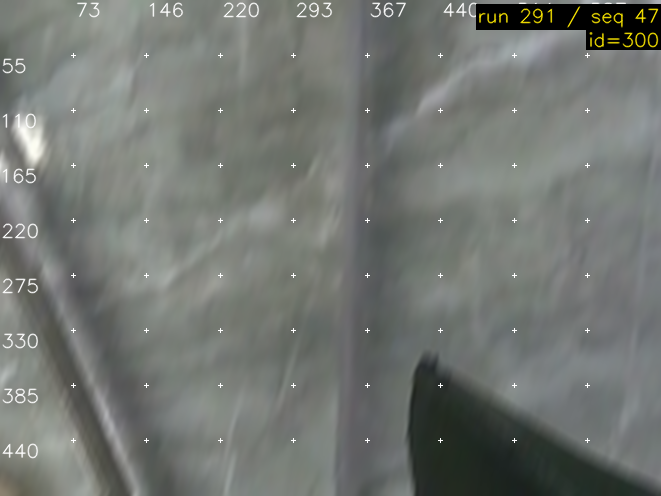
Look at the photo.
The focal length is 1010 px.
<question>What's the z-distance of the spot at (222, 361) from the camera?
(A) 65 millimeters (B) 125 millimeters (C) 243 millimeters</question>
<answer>(C) 243 millimeters</answer>
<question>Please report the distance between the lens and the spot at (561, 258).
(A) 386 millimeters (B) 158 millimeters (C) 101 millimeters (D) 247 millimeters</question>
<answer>(D) 247 millimeters</answer>
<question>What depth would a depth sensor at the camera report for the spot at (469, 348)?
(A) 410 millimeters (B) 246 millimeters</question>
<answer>(B) 246 millimeters</answer>
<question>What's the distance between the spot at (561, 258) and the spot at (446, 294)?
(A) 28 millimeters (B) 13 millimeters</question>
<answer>(A) 28 millimeters</answer>
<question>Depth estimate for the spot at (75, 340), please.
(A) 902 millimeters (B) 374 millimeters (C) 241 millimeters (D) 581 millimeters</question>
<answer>(C) 241 millimeters</answer>
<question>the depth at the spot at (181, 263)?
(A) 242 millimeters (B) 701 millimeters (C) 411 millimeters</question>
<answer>(A) 242 millimeters</answer>
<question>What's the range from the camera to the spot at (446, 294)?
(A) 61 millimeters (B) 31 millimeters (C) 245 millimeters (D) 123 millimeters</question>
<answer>(C) 245 millimeters</answer>
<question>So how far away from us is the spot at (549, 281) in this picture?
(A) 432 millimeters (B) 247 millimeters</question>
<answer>(B) 247 millimeters</answer>
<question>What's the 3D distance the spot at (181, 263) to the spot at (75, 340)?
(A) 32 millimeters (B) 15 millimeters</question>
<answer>(A) 32 millimeters</answer>
